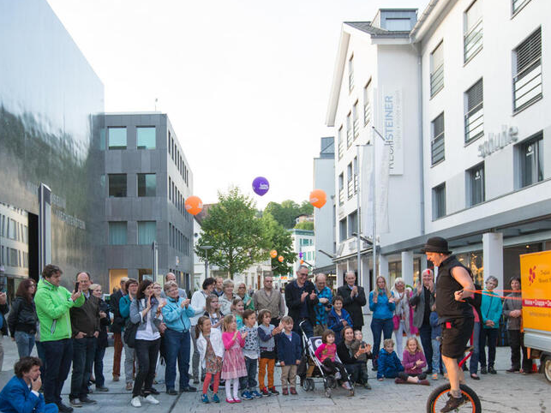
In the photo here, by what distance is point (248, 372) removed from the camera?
10265 millimetres

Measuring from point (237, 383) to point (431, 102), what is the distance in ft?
69.7

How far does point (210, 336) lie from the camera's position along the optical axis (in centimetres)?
967

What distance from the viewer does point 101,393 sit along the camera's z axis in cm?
1043

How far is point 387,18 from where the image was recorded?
39.2 m

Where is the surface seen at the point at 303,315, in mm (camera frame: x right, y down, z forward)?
(501, 1967, 11982)

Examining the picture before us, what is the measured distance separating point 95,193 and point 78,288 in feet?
69.7

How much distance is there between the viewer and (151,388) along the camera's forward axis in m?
9.67

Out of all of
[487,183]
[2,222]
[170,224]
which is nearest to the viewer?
[2,222]

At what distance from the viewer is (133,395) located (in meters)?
9.45

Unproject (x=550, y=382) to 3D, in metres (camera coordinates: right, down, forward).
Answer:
(4.31, 2.77, 10.70)

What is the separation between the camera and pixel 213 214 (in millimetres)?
62364

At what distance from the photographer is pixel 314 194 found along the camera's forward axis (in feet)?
90.2

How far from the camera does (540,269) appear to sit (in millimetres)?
10913

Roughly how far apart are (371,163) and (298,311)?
18502 mm

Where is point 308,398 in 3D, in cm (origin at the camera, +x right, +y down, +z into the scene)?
(48, 288, 1001)

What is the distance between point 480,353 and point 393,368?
5.18 feet

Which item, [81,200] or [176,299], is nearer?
[176,299]

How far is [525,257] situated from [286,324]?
171 inches

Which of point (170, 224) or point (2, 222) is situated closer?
point (2, 222)

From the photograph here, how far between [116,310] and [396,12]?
32.1 metres

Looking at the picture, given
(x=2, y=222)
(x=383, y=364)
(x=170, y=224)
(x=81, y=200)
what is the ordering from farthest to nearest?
(x=170, y=224)
(x=81, y=200)
(x=2, y=222)
(x=383, y=364)

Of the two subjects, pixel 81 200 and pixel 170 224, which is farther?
pixel 170 224
